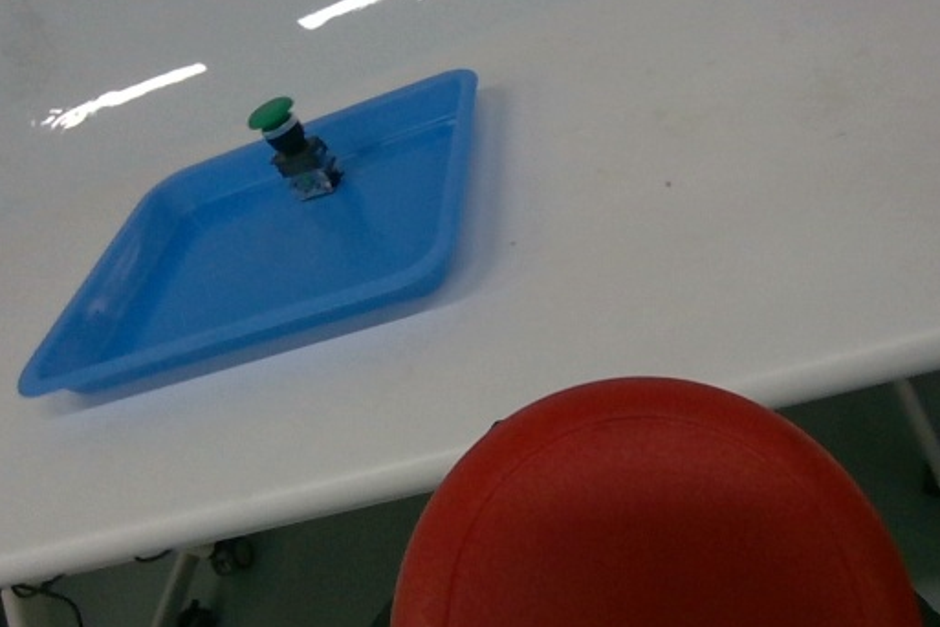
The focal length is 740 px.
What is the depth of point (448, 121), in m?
0.602
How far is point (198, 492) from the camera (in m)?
0.400
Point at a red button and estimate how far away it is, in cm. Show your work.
Position in the image: (658, 552)
Opposite edges: (409, 542), (893, 542)
Span in pixels = 893 - 409 = 484 px
True span ~ 4.5 cm
Distance = focal length * true span / span in pixels = 740 * 4.5 / 484 = 6.9 cm
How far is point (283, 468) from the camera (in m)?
0.389
